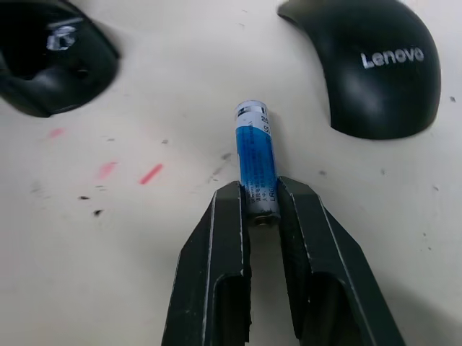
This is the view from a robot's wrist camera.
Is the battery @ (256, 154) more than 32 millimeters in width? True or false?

false

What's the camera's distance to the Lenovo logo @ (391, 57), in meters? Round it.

It's about 0.12 meters away.

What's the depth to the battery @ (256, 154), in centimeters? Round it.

About 10 centimeters.

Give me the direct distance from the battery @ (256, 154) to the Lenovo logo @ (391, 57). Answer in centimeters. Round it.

Estimated: 7 centimeters.

